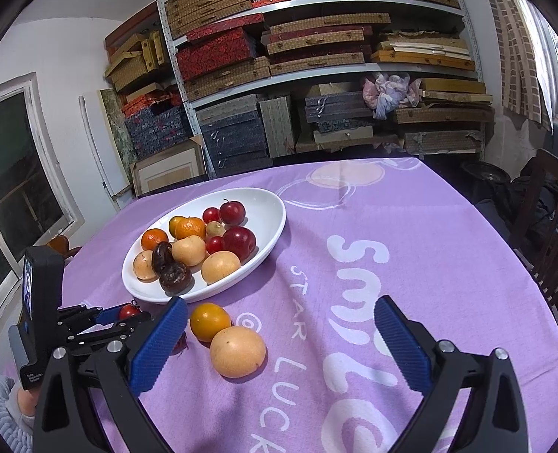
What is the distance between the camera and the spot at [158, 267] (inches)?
around 10.3 inches
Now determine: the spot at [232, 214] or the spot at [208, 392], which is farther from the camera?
the spot at [232, 214]
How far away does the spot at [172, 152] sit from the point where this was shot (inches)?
around 52.8 inches
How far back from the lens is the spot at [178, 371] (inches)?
around 6.7 inches
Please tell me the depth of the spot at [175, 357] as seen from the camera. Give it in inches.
around 7.2 inches
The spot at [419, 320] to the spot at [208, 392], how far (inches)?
around 7.6 inches
